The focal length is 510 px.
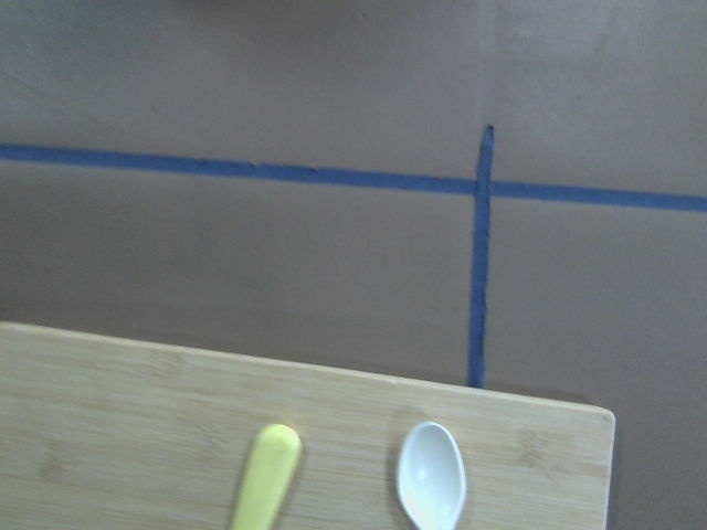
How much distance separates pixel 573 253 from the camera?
0.299 meters

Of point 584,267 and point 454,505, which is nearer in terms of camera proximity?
point 454,505

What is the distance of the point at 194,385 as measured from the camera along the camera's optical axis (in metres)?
0.266

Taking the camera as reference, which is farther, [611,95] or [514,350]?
[611,95]

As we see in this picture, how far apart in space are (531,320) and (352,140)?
14.6 cm

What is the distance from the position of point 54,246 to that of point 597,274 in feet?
1.011

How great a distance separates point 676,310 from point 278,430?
235 millimetres

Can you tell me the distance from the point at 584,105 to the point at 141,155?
263 millimetres

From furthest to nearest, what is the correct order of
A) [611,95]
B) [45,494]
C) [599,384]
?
[611,95] > [599,384] > [45,494]

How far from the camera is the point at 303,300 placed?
288mm

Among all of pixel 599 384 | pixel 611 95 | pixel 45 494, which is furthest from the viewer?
pixel 611 95

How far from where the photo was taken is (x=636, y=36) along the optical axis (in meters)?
0.317

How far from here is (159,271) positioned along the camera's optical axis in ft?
0.940

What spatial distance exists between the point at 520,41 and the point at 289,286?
20.4 cm

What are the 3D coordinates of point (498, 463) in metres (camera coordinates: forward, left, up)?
(0.270, -0.076, -0.103)

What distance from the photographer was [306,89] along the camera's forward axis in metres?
0.304

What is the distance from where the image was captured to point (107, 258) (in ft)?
0.939

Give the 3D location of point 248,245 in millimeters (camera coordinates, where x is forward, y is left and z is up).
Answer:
(291, 60, 13)

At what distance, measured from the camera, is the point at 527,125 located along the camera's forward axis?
307mm

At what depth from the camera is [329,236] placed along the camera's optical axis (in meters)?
0.294

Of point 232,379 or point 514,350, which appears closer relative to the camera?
point 232,379

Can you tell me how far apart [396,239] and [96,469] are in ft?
0.649

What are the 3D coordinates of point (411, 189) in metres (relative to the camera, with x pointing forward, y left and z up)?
(0.298, -0.033, 0.046)
